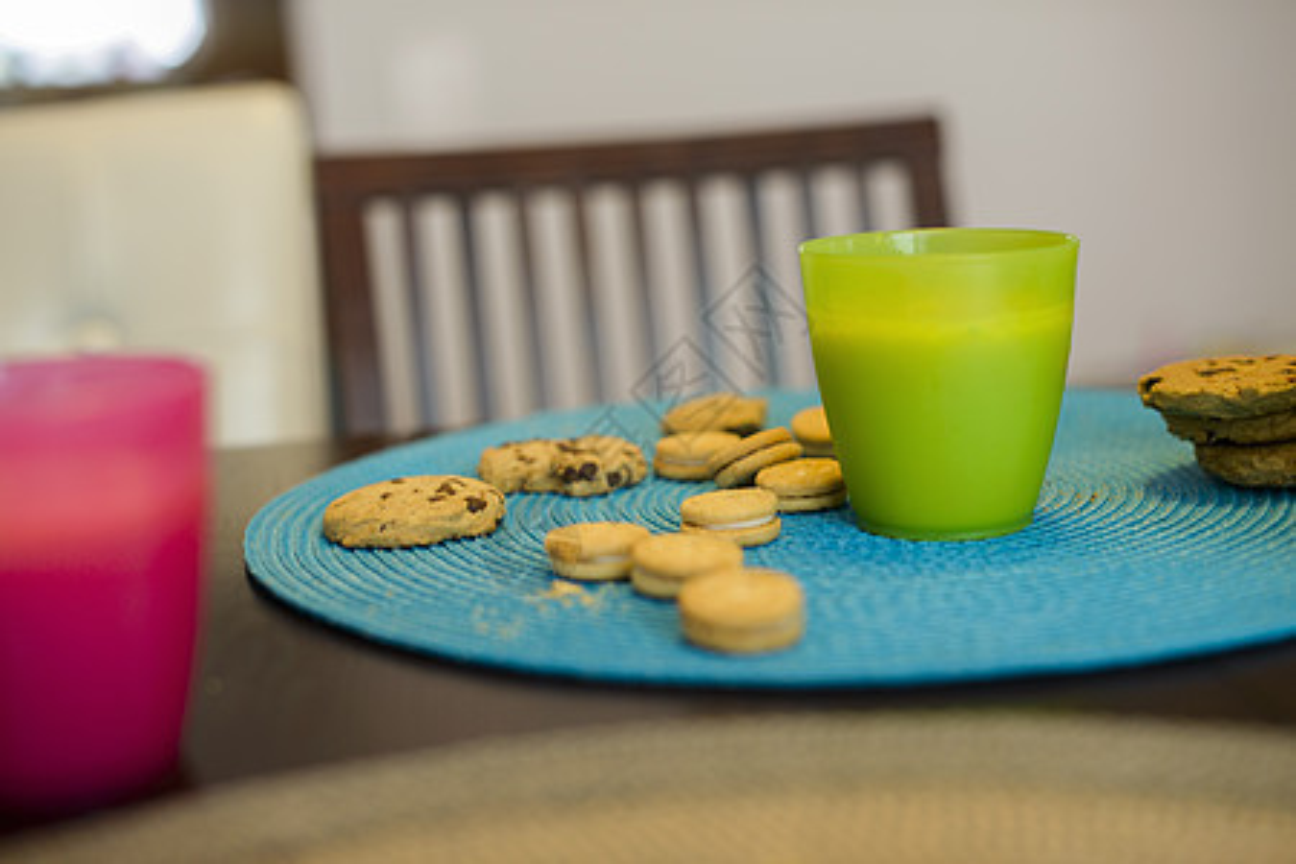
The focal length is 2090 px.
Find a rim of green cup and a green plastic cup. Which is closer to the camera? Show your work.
Rim of green cup: pixel (940, 243), depth: about 66.0 cm
Green plastic cup: pixel (943, 372), depth: about 59.7 cm
Comparison: 59.7 < 66.0
Closer to the camera: green plastic cup
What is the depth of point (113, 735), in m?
0.467
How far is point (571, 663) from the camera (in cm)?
51.6
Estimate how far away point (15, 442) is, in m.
0.446
